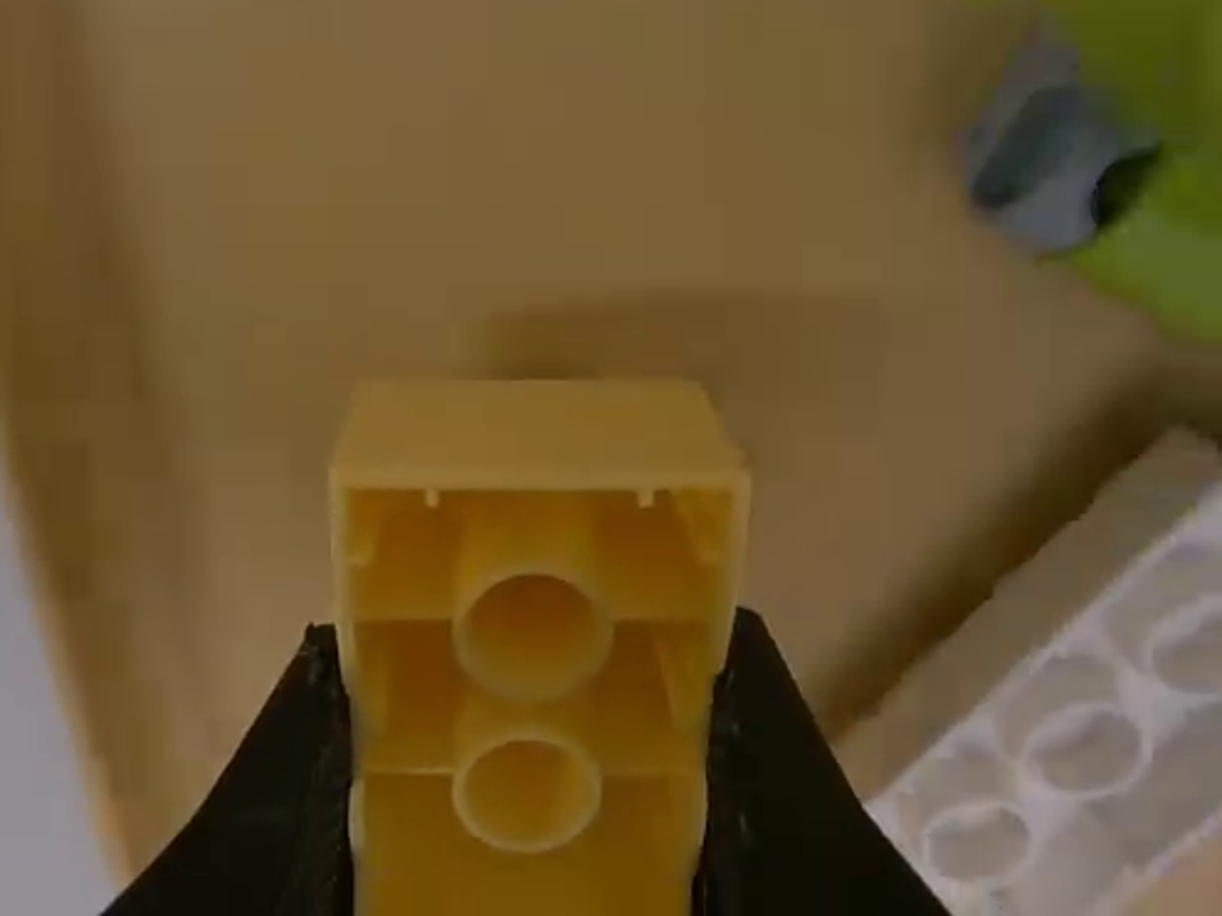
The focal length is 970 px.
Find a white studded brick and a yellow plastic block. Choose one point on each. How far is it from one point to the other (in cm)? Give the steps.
White studded brick: pixel (1070, 739), depth ≈ 10.6 cm
Yellow plastic block: pixel (527, 435), depth ≈ 8.5 cm
Offset in the image plane ≈ 7.2 cm
Depth offset = 10.6 - 8.5 = 2.1 cm
Straight-line distance = √(offset in the image plane² + depth offset²) = √(7.2² + 2.1²) = 7.5 cm
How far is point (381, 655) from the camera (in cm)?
8.1
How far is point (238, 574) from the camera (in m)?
0.12
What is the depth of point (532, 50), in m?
0.10
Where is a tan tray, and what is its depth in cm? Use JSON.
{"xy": [376, 55], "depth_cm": 9.6}
